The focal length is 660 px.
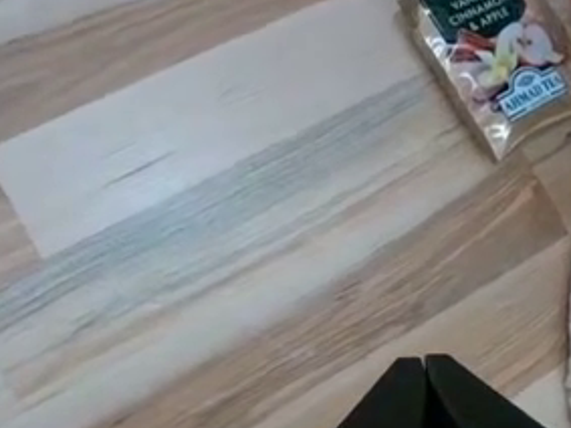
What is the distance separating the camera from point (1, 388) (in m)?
0.227

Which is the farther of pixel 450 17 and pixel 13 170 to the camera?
pixel 450 17

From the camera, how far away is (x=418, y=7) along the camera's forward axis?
27.4 centimetres

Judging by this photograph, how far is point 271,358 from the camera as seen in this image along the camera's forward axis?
0.239 m

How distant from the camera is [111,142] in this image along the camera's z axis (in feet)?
0.819

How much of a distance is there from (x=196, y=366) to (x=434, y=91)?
144 millimetres

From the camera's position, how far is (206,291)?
241mm

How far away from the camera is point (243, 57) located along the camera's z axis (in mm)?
262

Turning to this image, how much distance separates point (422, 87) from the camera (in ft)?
0.880

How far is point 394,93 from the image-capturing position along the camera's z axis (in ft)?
0.873

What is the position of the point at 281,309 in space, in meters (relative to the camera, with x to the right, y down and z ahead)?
(-0.001, 0.036, 0.243)

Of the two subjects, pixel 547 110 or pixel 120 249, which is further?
pixel 547 110

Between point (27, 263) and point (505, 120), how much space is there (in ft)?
0.624

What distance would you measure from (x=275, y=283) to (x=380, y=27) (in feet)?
0.372

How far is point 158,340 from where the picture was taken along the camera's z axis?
0.236 m

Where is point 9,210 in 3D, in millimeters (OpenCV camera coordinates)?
(-95, 0, 240)

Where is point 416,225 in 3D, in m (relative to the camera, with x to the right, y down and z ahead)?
(0.052, 0.004, 0.256)

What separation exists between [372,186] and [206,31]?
0.087 m

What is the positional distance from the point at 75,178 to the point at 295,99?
3.38 inches

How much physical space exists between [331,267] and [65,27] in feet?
0.430
